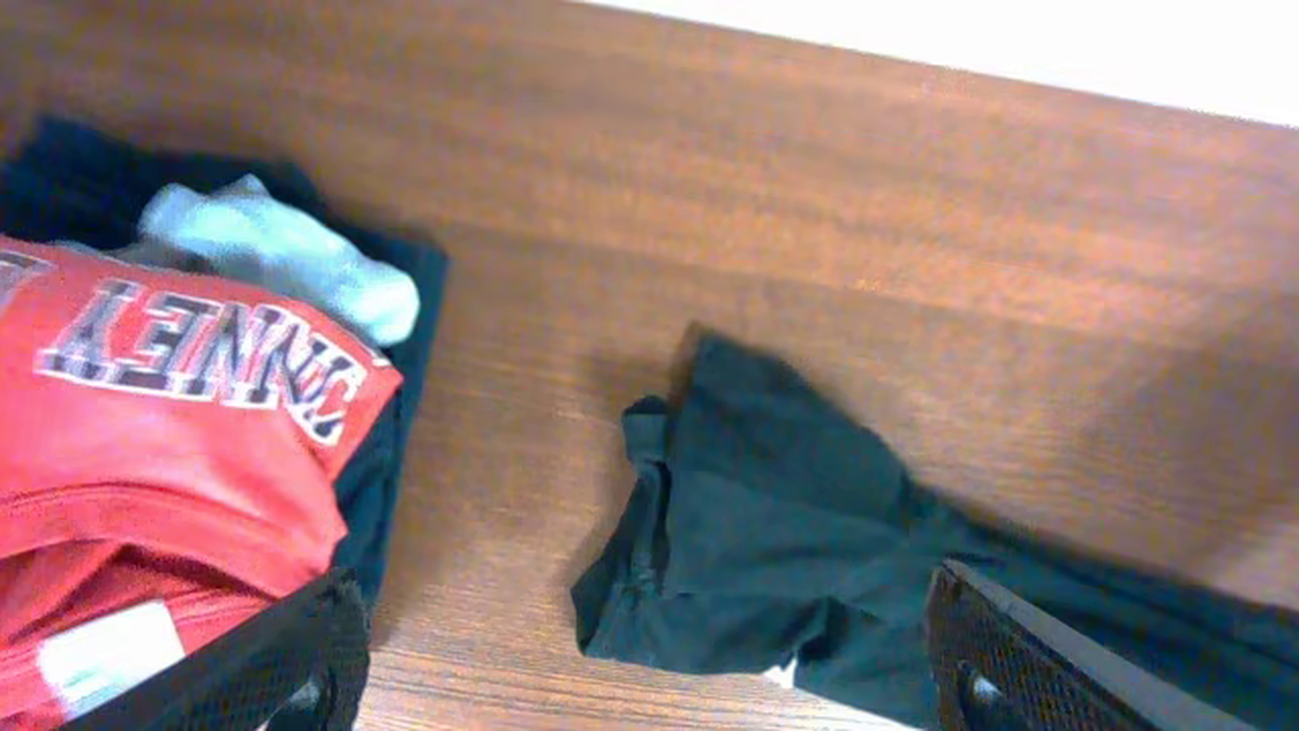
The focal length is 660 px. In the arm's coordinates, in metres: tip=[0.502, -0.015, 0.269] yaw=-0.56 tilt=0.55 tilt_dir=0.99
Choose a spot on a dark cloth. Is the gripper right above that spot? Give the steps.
Dark cloth: pixel (782, 539)
Spot straight below the gripper: (641, 476)
Gap right in the image ≈ 0.072 m
Gap up in the image ≈ -0.030 m
Image right, in the arm's axes = (cos(yaw), sin(yaw)) = (cos(-0.56), sin(-0.56)) = (0.847, -0.531)
Image up, in the arm's axes = (-sin(yaw), cos(yaw)) = (0.531, 0.847)
Move = gap right × image right + gap up × image up = 0.072 × (0.847, -0.531) + (-0.030) × (0.531, 0.847) = (0.045, -0.064) m
Goal = tip + move = (0.502, -0.015) + (0.045, -0.064) = (0.547, -0.079) m
Length of the move = √(0.045² + (-0.064)²) = 0.078 m
Lined up (within 0.02 m)? 0.078 ≥ 0.02, so no
